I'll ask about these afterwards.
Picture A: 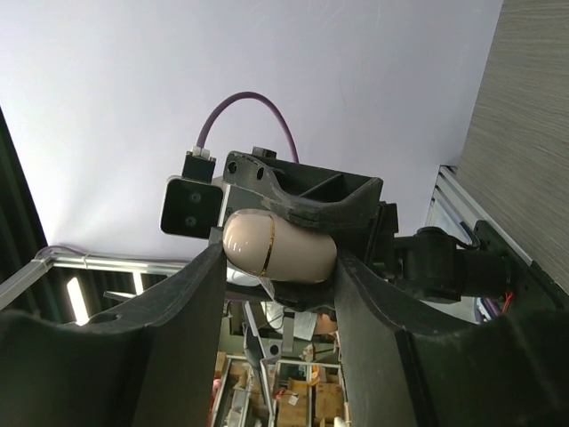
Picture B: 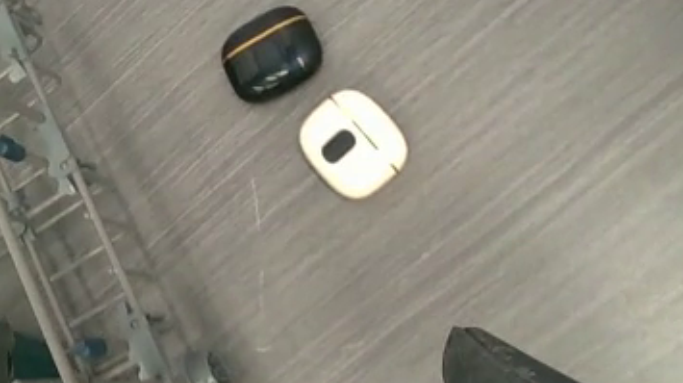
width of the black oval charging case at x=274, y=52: 5.3 centimeters
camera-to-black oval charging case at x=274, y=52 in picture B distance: 39.5 centimeters
